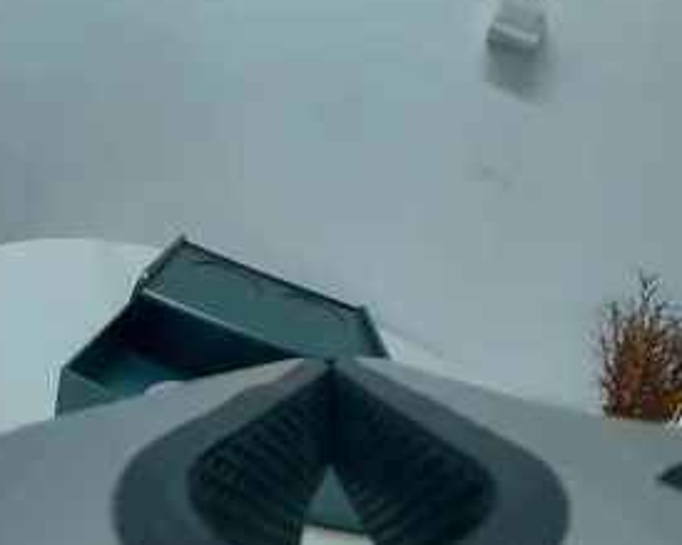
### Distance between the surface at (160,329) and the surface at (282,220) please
It comes to 40.7 centimetres.

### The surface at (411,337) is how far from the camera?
Its depth is about 66.0 centimetres.

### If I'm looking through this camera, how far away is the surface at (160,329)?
31.0 centimetres, roughly.

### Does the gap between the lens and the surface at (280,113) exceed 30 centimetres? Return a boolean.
true

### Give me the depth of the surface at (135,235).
It's about 78.1 centimetres away.

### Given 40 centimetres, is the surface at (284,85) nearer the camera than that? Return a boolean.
false

